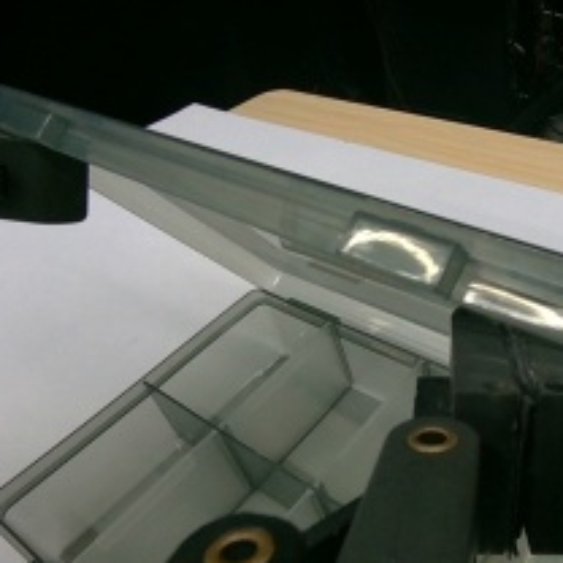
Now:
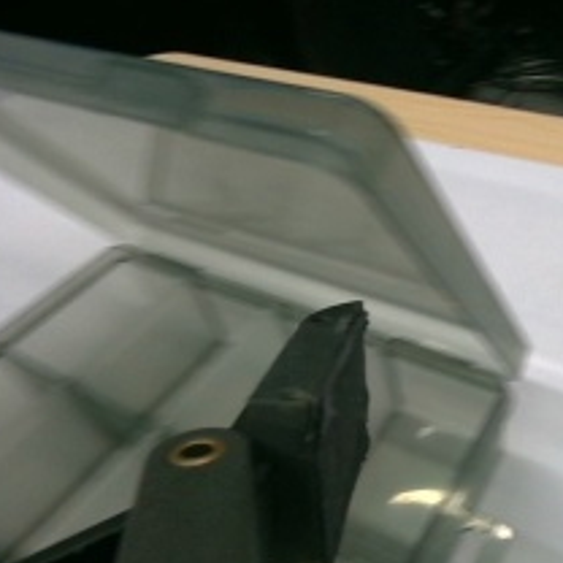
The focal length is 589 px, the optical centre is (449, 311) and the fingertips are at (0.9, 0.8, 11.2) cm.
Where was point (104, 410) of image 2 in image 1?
[245, 452]
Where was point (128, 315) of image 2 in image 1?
[268, 358]
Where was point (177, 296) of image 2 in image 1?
[317, 343]
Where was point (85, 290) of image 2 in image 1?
[227, 331]
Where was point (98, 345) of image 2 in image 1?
[240, 386]
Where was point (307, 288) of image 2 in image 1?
[444, 344]
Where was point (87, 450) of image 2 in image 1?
[229, 491]
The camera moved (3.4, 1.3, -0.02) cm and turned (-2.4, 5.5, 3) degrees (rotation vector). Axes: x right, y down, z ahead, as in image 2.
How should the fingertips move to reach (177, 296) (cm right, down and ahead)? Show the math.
Match in image 1: (317, 343)
Lens distortion: small
Without the rotation = (317, 343) rotated by (2.4, -5.5, -3) degrees = (258, 327)
Parallax in x = 258 − 177 = 81 px
Pixels from centre = 258 − 449 = -191 px
Depth = (focal length × move right − pixels from centre × move ahead) / parallax = (589 × 3.4 − (-191) × (-0.02)) / 81 = (2002.6 − 3.82) / 81 = 1998.78 / 81 = 24.7 cm
Right of the camera = (x − centre x) × depth / focal length = (177 − 449) × 24.7 / 589 = -11.4 cm
Down from the camera = (y − centre y) × depth / focal length = (296 − 311) × 24.7 / 589 = -0.6 cm
From the fingertips = (right, down, depth) − fingertips = (-11.4, -0.6, 24.7) − (0.9, 0.8, 11.2) = (-12.3, -1.4, 13.5) cm
Is that point where the fingertips would close? no
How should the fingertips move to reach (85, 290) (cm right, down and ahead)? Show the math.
Match in image 1: (227, 331)
Lens distortion: small
Without the rotation = (227, 331) rotated by (2.4, -5.5, -3) degrees = (161, 320)
Parallax in x = 161 − 85 = 76 px
Pixels from centre = 161 − 449 = -288 px
Depth = (focal length × move right − pixels from centre × move ahead) / parallax = (589 × 3.4 − (-288) × (-0.02)) / 76 = (2002.6 − 5.76) / 76 = 1996.84 / 76 = 26.3 cm
Right of the camera = (x − centre x) × depth / focal length = (85 − 449) × 26.3 / 589 = -16.3 cm
Down from the camera = (y − centre y) × depth / focal length = (290 − 311) × 26.3 / 589 = -0.9 cm
From the fingertips = (right, down, depth) − fingertips = (-16.3, -0.9, 26.3) − (0.9, 0.8, 11.2) = (-17.2, -1.7, 15.1) cm
Is that point where the fingertips would close? no
